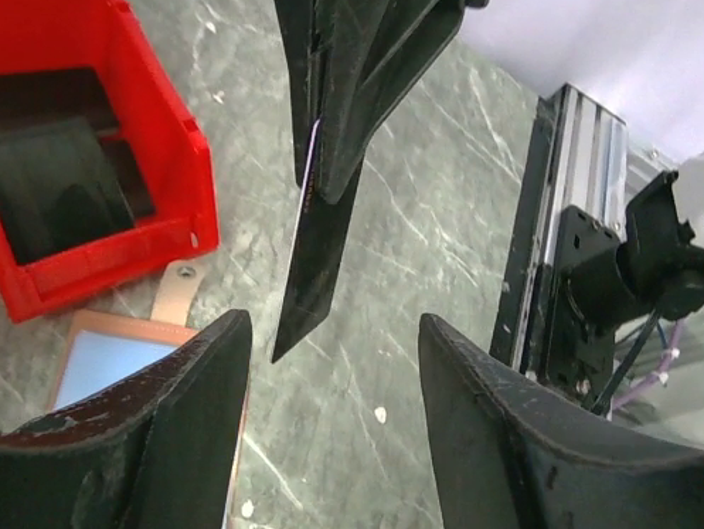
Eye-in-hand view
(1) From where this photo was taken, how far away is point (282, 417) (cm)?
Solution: 34.4 centimetres
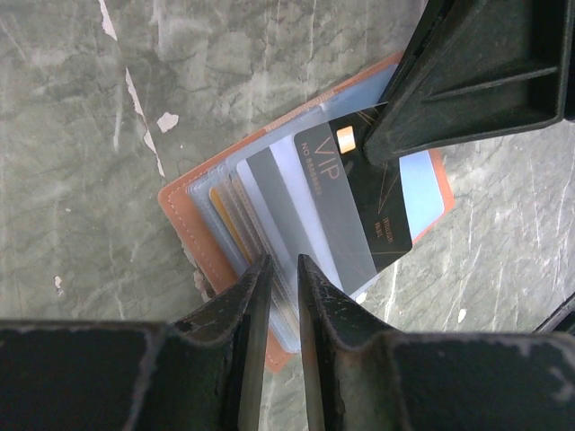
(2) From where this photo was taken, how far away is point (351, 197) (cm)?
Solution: 17.0 centimetres
